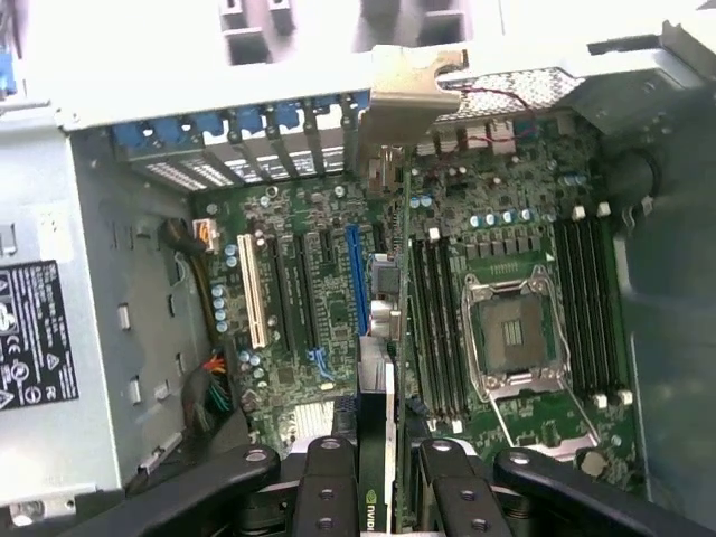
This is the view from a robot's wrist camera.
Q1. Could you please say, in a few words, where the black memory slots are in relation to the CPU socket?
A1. On both sides of it

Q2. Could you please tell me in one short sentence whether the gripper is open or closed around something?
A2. The gripper is closed around a card.

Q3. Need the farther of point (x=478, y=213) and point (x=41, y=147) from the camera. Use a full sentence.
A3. Ranking point (x=478, y=213) and point (x=41, y=147) by depth, the farther comes out as point (x=478, y=213).

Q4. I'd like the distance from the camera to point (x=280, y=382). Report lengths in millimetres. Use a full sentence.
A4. The z-distance from the camera to point (x=280, y=382) is 344mm.

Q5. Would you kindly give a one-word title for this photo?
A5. Hardware

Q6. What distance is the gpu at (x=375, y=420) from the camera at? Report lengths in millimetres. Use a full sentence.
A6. In this image, the depth of the gpu at (x=375, y=420) is roughly 128mm.

